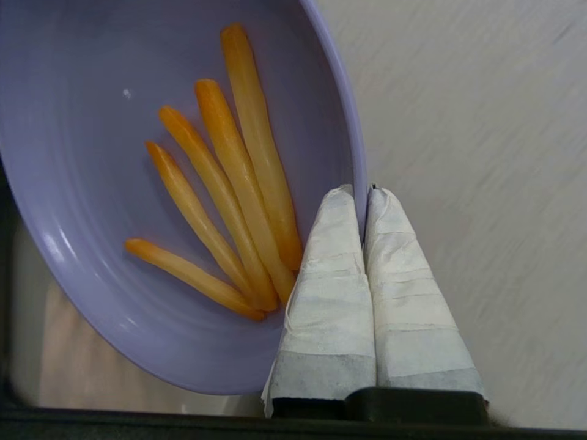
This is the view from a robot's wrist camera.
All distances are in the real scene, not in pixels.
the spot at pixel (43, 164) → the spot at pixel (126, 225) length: 4.9 cm
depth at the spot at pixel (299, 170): 16.7 cm
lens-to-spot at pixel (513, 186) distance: 19.8 cm
